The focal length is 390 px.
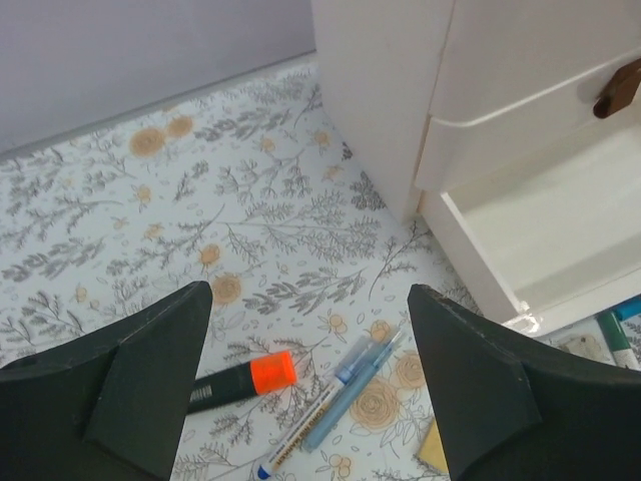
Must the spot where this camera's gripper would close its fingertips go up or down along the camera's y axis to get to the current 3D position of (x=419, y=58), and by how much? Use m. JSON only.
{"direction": "up", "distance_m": 0.117}

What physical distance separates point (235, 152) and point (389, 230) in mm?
182

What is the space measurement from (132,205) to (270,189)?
14.6 centimetres

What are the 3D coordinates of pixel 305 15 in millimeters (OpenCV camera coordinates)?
(-8, -262, 446)

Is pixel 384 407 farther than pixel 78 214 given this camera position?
No

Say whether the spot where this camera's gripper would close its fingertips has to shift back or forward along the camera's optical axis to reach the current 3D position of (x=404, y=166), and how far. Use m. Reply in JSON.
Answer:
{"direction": "forward", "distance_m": 0.142}

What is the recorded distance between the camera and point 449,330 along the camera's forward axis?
108 mm

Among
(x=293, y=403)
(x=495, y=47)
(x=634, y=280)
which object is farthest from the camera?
(x=293, y=403)

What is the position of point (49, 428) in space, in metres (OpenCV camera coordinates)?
(-0.041, 0.029, 0.061)

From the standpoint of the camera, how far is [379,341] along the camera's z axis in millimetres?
325

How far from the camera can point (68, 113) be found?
455 millimetres

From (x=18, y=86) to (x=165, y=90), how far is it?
0.149 metres

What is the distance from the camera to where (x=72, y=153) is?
0.440 metres

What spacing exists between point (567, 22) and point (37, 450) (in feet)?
0.802

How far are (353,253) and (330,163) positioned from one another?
10.0 centimetres

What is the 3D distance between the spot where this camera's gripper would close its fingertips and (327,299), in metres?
0.199

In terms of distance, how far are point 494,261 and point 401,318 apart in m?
0.098

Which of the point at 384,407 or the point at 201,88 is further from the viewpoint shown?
the point at 201,88

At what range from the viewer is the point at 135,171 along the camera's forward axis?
0.421m

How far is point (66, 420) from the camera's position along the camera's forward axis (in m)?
0.065

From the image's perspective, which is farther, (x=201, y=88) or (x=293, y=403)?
(x=201, y=88)

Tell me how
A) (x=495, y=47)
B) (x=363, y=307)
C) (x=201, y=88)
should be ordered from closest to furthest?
(x=495, y=47), (x=363, y=307), (x=201, y=88)

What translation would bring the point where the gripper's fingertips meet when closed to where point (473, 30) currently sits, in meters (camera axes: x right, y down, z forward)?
(0.071, -0.111, 0.019)

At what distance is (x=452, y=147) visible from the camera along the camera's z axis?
241 millimetres

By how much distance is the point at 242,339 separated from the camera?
0.340 meters

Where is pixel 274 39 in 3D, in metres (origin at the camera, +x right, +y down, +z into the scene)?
(-0.044, -0.241, 0.460)

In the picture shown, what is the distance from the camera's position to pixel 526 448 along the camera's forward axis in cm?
7.0
